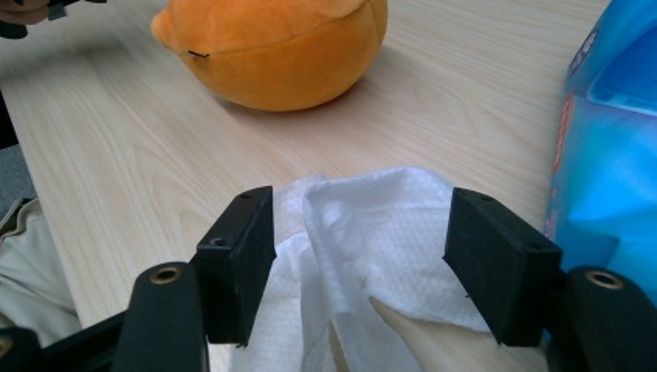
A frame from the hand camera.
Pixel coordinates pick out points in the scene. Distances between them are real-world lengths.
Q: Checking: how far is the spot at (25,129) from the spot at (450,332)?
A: 13.9 inches
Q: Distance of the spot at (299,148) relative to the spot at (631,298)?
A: 7.2 inches
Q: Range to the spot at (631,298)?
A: 2.3 inches
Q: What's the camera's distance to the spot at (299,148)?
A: 8.7 inches
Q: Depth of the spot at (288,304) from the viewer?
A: 5.6 inches
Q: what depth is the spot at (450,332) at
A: 5.6 inches
